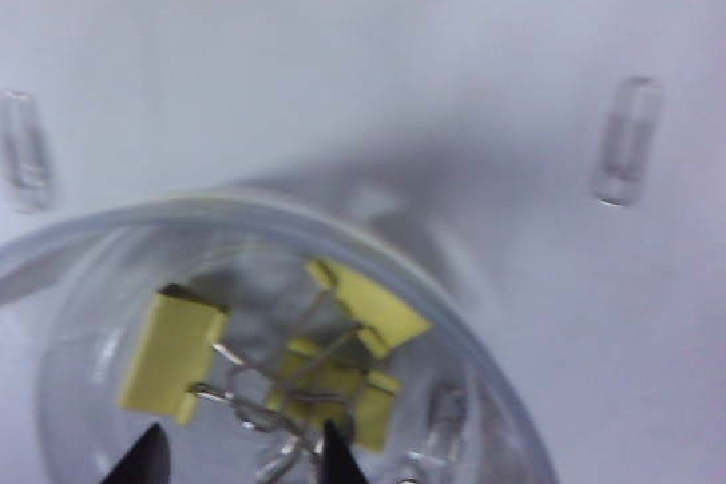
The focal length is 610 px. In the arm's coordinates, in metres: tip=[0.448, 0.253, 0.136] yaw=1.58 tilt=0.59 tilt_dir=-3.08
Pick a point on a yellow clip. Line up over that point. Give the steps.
Yellow clip: pixel (171, 360)
Spot straight below the gripper: (273, 369)
Offset right in the picture: about -0.021 m
Offset up in the picture: about 0.003 m
Picture right, in the arm's axes = (cos(yaw), sin(yaw)) = (cos(1.58), sin(1.58)) = (-0.009, 1.000)
Picture up, in the arm's axes = (-sin(yaw), cos(yaw)) = (-1.000, -0.009)
Move = offset right * picture right + offset up * picture up = -0.021 * (-0.009, 1.000) + 0.003 * (-1.000, -0.009) = (-0.003, -0.021) m
Target = tip + move = (0.448, 0.253) + (-0.003, -0.021) = (0.445, 0.232) m
Distance to move = sqrt((-0.003)^2 + (-0.021)^2) = 0.021 m
Lined up before moving (within 0.02 m)? 0.021 >= 0.02, so no
